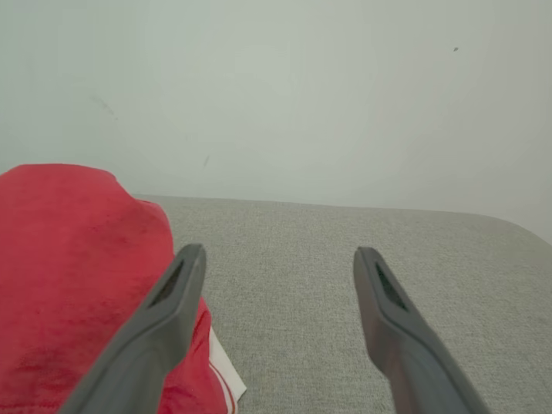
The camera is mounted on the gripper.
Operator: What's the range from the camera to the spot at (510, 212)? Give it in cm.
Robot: Roughly 65.7 centimeters.
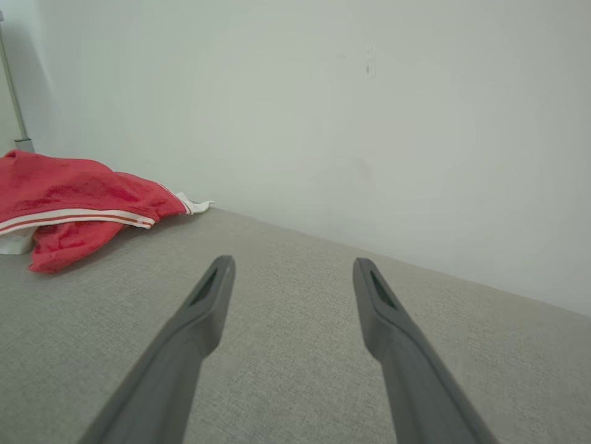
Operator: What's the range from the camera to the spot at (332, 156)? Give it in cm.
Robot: Roughly 59.5 centimeters.
